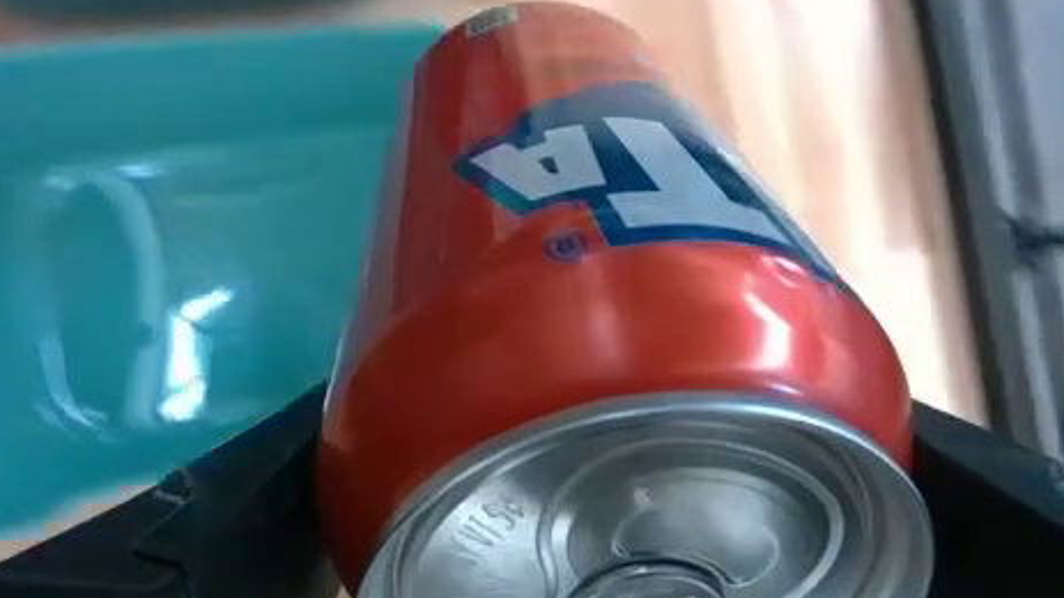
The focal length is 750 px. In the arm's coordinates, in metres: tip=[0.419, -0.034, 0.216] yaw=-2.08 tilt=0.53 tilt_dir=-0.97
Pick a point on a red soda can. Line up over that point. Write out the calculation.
Red soda can: pixel (598, 451)
Going straight down, the gripper lands at: (617, 418)
Gap right in the image ≈ -0.017 m
Gap up in the image ≈ 0.000 m
Image right, in the arm's axes = (cos(yaw), sin(yaw)) = (cos(-2.08), sin(-2.08)) = (-0.487, -0.873)
Image up, in the arm's axes = (-sin(yaw), cos(yaw)) = (0.873, -0.487)
Move = gap right × image right + gap up × image up = -0.017 × (-0.487, -0.873) + 0.000 × (0.873, -0.487) = (0.008, 0.015) m
New position = tip + move = (0.419, -0.034) + (0.008, 0.015) = (0.427, -0.019) m
Distance to move = √(0.008² + 0.015²) = 0.017 m
Lined up before moving (within 0.02 m)? 0.017 < 0.02, so yes
